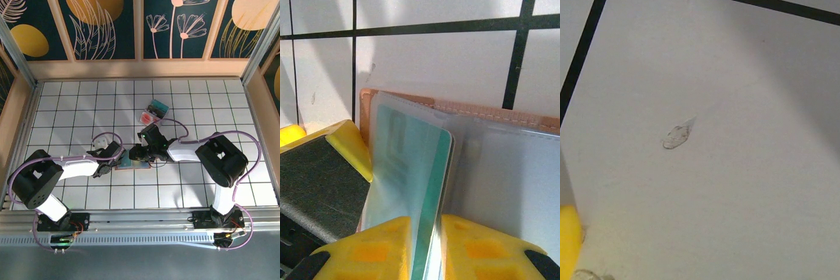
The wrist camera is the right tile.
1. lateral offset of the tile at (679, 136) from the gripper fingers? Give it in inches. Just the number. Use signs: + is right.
-0.8
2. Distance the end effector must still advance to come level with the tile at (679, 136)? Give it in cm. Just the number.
1.7
